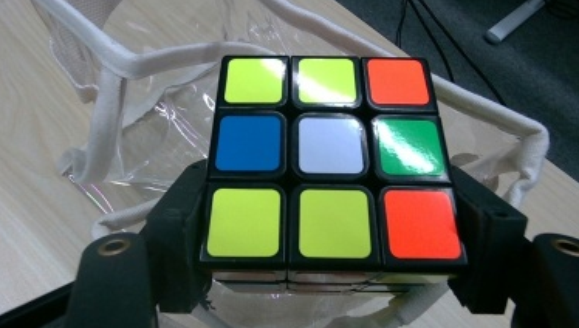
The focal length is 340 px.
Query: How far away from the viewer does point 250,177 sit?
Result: It's 0.07 meters away.
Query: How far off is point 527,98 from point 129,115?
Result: approx 1.49 meters
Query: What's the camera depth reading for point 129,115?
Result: Close to 0.30 meters.
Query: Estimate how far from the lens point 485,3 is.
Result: 1.54 meters.
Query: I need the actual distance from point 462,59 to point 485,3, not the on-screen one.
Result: Roughly 0.43 meters.
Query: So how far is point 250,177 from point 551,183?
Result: The distance is about 0.39 meters.
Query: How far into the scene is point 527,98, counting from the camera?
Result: About 1.30 meters.
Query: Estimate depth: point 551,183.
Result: Roughly 0.34 meters from the viewpoint.
